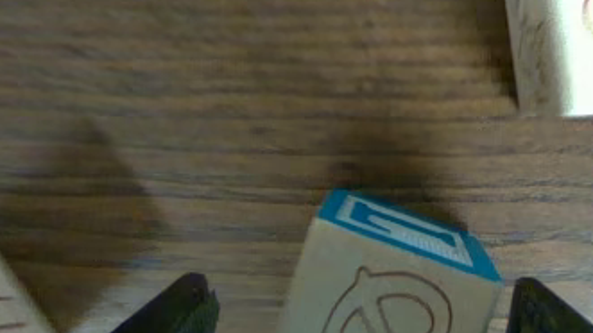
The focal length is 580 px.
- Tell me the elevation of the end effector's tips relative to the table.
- ~2.3 cm
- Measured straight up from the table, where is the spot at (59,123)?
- ~0.0 cm
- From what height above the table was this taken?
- ~11.9 cm
